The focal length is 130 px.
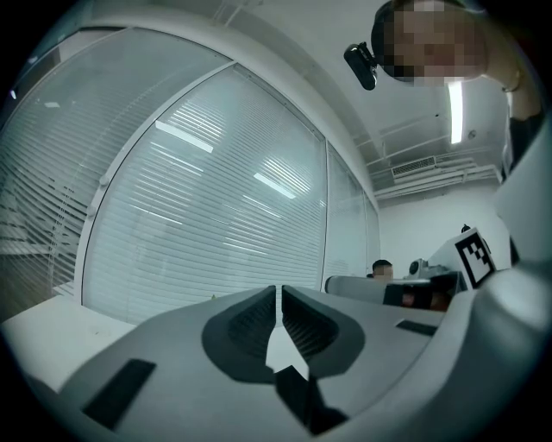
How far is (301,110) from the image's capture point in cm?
89.3

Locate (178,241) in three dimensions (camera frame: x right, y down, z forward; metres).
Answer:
(-0.304, 0.059, 0.353)

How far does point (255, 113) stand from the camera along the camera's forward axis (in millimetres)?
628

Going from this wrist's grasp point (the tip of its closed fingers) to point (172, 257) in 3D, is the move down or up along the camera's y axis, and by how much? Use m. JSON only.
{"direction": "down", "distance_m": 0.056}

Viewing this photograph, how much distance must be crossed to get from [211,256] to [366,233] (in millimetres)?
1771

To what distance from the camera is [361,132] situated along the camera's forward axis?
1.658m

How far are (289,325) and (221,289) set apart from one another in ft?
1.367

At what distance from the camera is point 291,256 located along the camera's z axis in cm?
64.1

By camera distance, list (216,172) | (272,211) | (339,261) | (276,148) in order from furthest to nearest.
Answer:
1. (339,261)
2. (276,148)
3. (272,211)
4. (216,172)

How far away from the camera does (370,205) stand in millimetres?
1860

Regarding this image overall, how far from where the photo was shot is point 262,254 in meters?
0.542

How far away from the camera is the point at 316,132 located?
41.08 inches

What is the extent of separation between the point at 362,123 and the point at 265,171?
2117 mm

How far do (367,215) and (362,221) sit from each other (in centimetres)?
34.3

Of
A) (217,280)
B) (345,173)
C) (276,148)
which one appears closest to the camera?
(217,280)

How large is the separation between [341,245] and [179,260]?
1.038 meters

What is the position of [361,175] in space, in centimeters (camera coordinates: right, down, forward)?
(131.6, -71.0, 170.5)

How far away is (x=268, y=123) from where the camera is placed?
2.229 ft

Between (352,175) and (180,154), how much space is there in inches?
67.62

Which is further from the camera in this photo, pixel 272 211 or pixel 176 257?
pixel 272 211

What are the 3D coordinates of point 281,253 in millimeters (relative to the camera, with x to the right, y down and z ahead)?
(31, 146, 604)

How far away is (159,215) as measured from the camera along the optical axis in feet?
1.060

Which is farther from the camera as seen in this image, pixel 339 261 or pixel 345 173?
pixel 345 173

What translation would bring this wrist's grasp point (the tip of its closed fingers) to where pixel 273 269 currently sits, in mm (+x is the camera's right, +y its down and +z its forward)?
(-13, 159, 453)

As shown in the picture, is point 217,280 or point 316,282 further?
point 316,282

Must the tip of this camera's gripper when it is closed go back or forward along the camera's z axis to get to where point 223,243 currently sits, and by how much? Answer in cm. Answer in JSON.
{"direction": "forward", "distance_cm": 33.8}

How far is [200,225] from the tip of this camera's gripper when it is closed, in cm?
39.5
